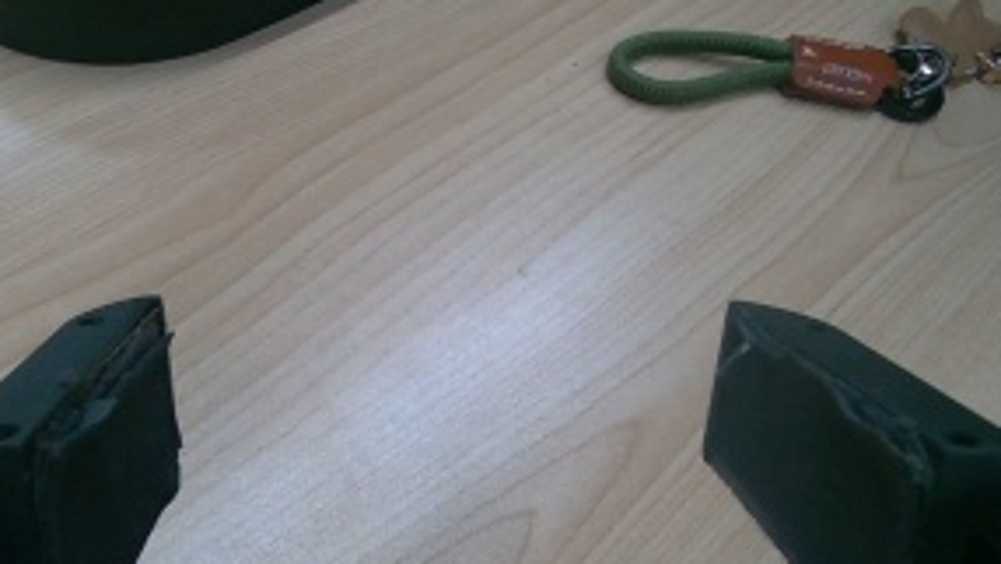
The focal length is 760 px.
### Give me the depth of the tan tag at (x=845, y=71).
262 millimeters

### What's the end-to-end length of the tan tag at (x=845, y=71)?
41 millimeters

